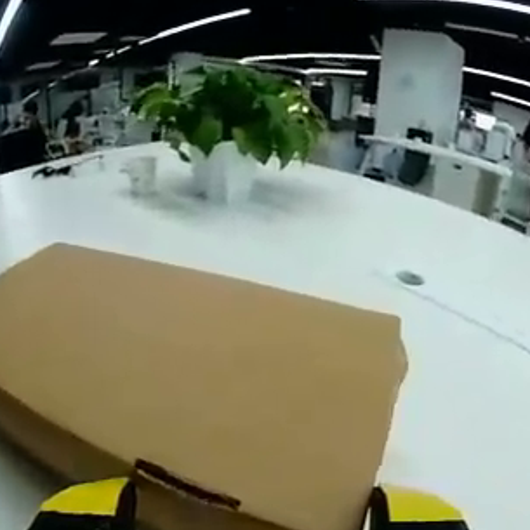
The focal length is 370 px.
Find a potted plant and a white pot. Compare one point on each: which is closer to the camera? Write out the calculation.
Potted plant: at (240, 119), depth ~ 61.5 cm
White pot: at (225, 172), depth ~ 70.4 cm
Comparison: 61.5 < 70.4
Closer to the camera: potted plant
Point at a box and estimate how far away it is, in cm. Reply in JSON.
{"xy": [240, 397], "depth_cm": 14.0}
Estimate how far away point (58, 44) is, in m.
4.256
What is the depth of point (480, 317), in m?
0.393
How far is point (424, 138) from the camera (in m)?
4.375
